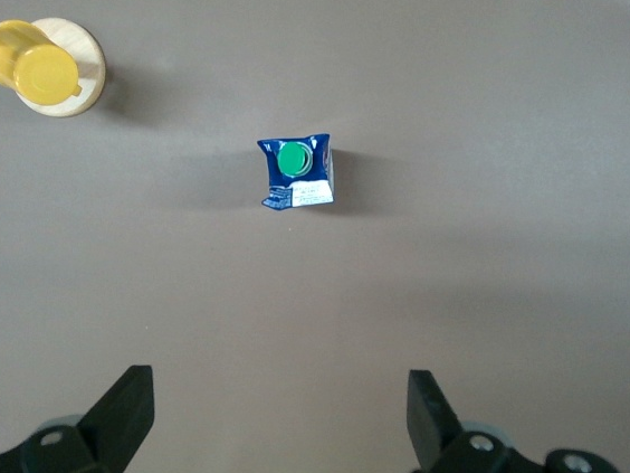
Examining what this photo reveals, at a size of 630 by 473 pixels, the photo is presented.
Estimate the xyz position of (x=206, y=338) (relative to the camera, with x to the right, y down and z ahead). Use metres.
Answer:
(-0.160, 0.149, 0.633)

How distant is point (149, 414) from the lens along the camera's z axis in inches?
6.05

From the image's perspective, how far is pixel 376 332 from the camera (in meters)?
0.63

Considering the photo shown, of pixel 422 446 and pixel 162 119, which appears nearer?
pixel 422 446

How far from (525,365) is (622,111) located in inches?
14.88

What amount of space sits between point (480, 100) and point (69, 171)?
582 millimetres

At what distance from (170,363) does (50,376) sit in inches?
7.23

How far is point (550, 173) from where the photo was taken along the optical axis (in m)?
0.60

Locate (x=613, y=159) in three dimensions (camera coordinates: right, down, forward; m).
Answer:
(0.412, -0.107, 0.597)

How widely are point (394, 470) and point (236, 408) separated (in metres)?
0.26

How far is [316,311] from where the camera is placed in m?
0.63

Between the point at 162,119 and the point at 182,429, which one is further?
the point at 182,429

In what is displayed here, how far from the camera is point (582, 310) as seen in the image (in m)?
0.62

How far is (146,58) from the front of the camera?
58.4cm

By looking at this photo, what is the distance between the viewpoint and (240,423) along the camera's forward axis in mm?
648

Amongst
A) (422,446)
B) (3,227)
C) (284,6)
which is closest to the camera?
(422,446)

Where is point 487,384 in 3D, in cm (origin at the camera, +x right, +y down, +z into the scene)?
(25.3, 21.6, 63.9)

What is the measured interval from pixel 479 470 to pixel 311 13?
59.6cm

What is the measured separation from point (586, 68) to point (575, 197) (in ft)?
0.57

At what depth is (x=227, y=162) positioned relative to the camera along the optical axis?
1.973ft

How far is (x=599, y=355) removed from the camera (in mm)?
631

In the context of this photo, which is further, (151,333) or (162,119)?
(151,333)

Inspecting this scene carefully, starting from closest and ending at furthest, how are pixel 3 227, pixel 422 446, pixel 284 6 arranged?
pixel 422 446 < pixel 284 6 < pixel 3 227
